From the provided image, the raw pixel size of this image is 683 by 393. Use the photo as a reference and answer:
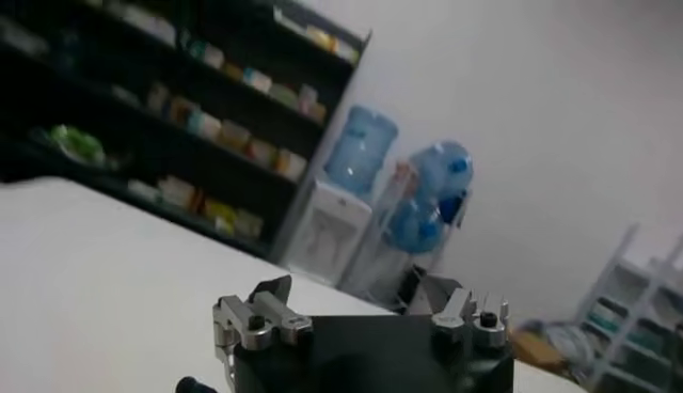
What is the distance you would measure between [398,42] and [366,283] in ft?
4.553

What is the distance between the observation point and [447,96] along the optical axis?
1969 millimetres

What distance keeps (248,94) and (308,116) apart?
0.354m

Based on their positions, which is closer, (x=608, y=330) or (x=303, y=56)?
(x=303, y=56)

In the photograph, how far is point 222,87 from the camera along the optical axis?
5.979 ft

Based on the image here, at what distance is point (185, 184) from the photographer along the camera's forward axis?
69.60 inches

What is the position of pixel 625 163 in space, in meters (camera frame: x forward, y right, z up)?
(2.188, 1.773, 0.226)

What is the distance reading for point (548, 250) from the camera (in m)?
2.259

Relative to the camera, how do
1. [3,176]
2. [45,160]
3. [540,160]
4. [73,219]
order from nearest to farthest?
[73,219] → [45,160] → [3,176] → [540,160]

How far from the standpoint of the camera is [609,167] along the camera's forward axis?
2.180 meters

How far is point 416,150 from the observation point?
2008 mm

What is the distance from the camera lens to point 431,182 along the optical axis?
1.699 m

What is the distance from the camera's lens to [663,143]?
2.191 meters

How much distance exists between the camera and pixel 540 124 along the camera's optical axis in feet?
6.775

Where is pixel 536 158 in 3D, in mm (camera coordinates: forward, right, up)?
(2113, 1161, 249)

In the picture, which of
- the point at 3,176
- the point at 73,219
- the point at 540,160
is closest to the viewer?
the point at 73,219

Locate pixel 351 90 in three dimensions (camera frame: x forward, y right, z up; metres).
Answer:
(1.905, 0.037, 0.594)

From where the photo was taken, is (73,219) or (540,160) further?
(540,160)

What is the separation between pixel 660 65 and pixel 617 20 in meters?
0.405

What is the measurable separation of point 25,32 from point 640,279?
11.887 ft

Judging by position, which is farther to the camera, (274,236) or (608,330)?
(608,330)

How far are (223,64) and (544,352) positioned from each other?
2420mm

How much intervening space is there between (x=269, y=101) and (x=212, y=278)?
4.932 feet
